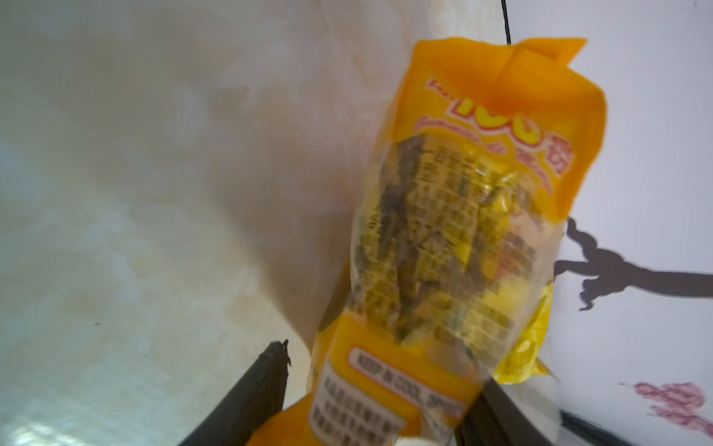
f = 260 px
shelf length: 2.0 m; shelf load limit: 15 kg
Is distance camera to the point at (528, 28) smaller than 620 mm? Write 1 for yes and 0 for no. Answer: 1
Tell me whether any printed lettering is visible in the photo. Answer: Yes, there is printed lettering visible.
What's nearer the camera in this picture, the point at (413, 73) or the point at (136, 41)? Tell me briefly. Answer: The point at (413, 73) is closer to the camera.
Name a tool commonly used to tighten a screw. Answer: A screwdriver
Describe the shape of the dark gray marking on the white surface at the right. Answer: It is shaped like a branch, long and narrow with short offshoots.
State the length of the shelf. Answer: 2.0 m
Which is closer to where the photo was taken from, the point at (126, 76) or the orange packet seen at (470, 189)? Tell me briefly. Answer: The orange packet seen at (470, 189) is closer to the camera.
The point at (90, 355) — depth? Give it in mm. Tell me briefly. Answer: Its depth is about 111 mm.
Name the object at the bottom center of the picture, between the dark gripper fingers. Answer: It is a yellow-orange plastic packet with a see-through section.
